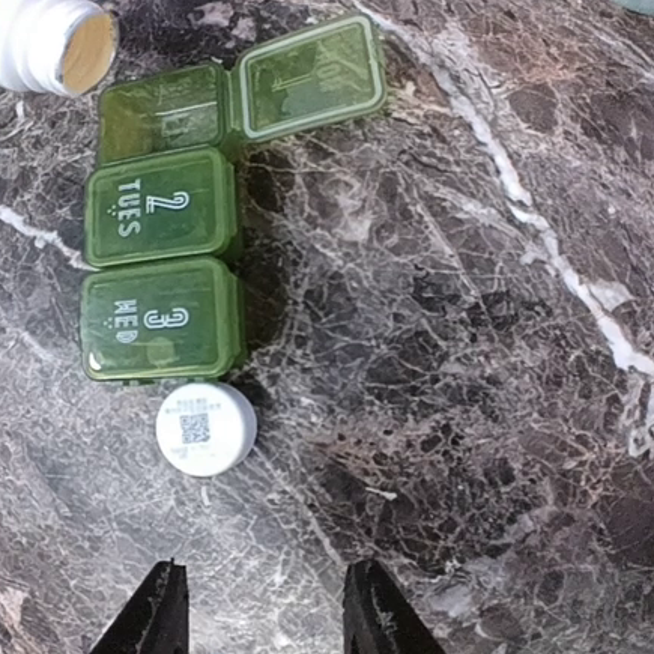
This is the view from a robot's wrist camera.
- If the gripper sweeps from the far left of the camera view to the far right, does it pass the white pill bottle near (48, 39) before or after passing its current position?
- Before
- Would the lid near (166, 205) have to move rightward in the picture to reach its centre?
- Yes
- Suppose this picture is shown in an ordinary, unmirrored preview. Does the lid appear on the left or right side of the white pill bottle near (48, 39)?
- Right
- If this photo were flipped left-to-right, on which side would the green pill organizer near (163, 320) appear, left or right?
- Right
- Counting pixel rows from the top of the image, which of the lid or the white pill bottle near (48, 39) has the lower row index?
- The white pill bottle
